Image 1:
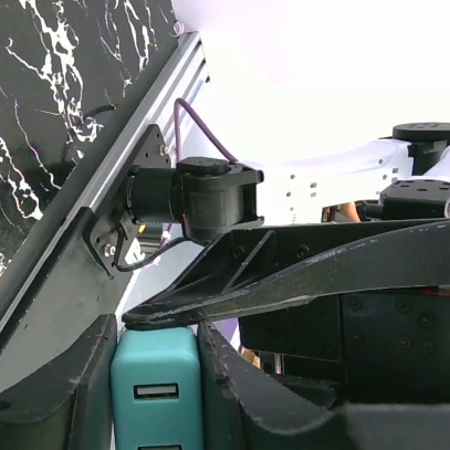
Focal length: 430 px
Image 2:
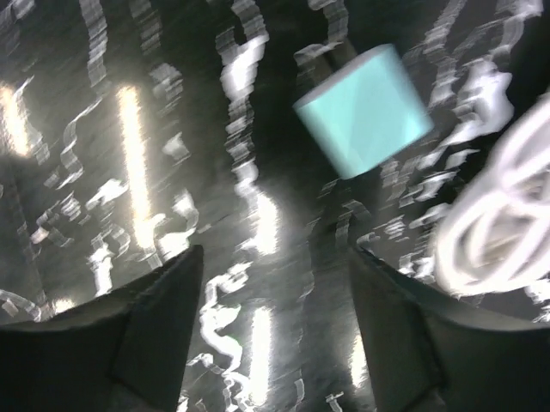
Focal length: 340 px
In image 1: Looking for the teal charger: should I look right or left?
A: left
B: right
A
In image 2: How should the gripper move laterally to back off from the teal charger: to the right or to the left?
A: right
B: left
B
